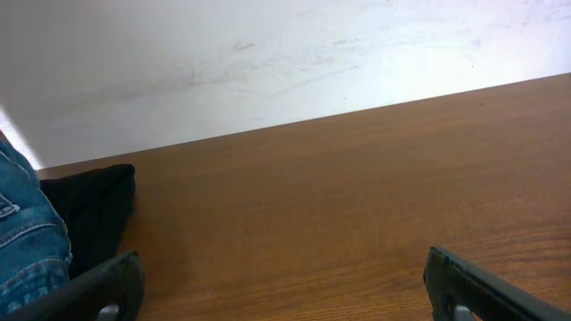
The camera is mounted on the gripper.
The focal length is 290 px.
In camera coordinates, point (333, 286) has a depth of 11.0 in.
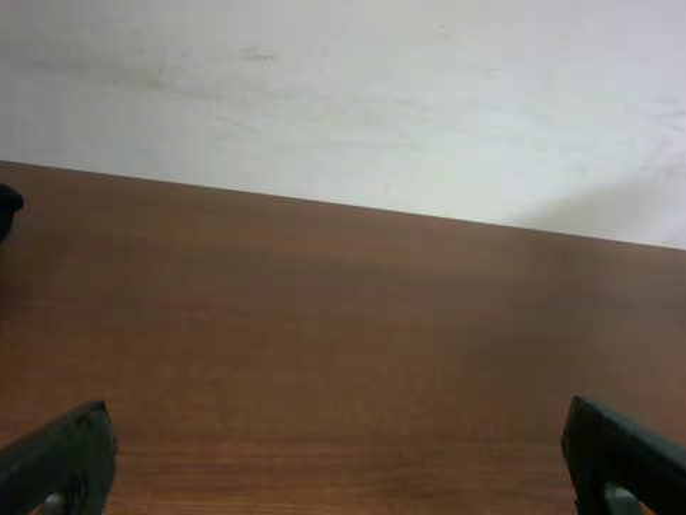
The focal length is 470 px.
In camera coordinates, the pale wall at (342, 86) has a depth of 22.1 in.
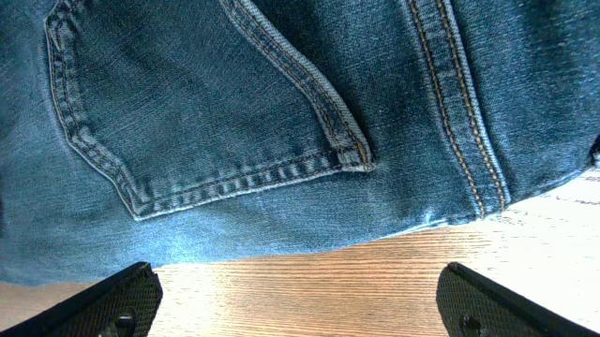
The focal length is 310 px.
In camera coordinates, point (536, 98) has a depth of 4.0 in.
